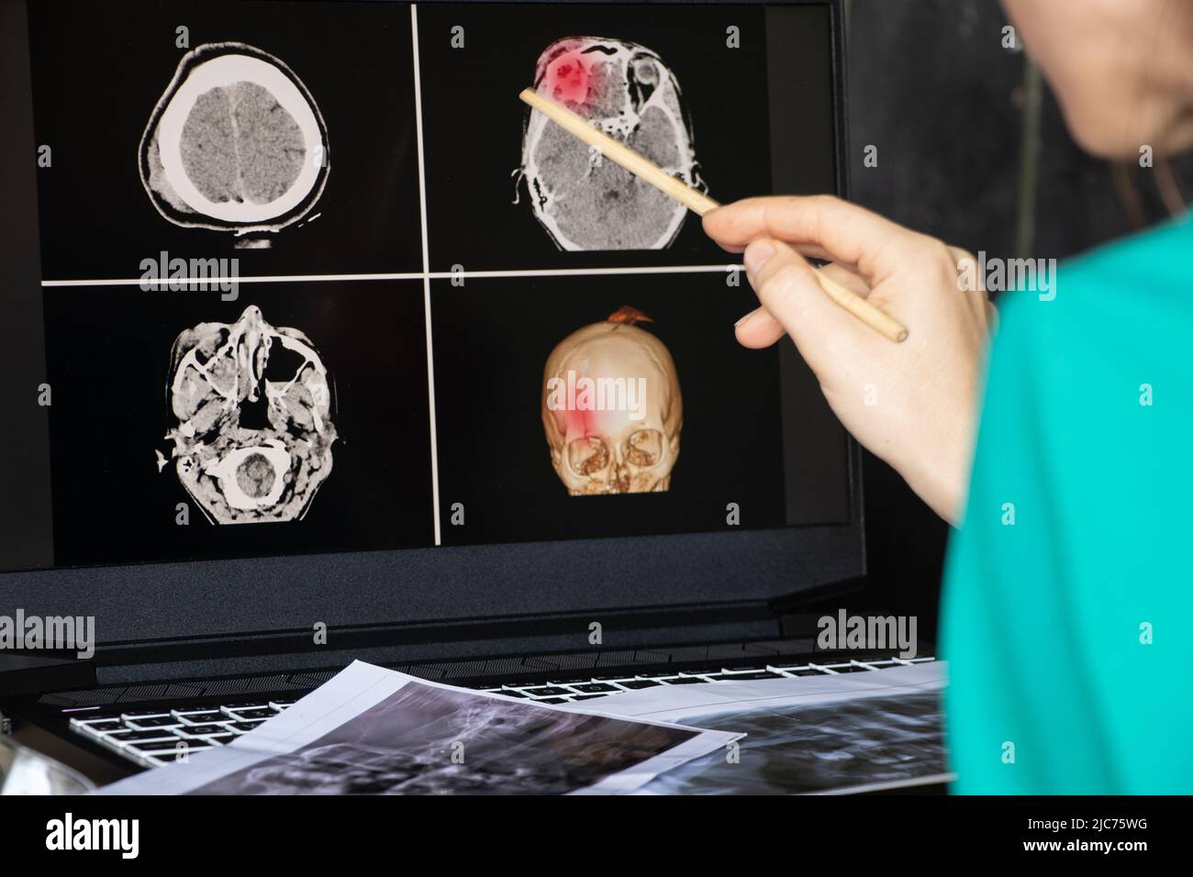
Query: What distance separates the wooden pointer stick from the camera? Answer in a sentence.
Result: The distance between the lens and the wooden pointer stick is 70.3 centimeters.
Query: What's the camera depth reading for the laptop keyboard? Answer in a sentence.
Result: The camera is separated from the laptop keyboard by 67.4 centimeters.
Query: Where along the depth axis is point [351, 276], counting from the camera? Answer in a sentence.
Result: The range from the camera to point [351, 276] is 79.1 centimeters.
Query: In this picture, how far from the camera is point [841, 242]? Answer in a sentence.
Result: Along the camera's viewing axis, point [841, 242] is 69.7 centimeters out.
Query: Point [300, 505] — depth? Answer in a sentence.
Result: From the viewpoint of this photo, point [300, 505] is 78.6 centimeters away.
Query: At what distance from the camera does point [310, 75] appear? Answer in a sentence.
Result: Point [310, 75] lies at roughly 79.2 centimeters from the camera.
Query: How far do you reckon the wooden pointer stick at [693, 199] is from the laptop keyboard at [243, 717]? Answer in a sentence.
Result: The laptop keyboard at [243, 717] lies at a distance from the wooden pointer stick at [693, 199] of about 25.9 centimeters.
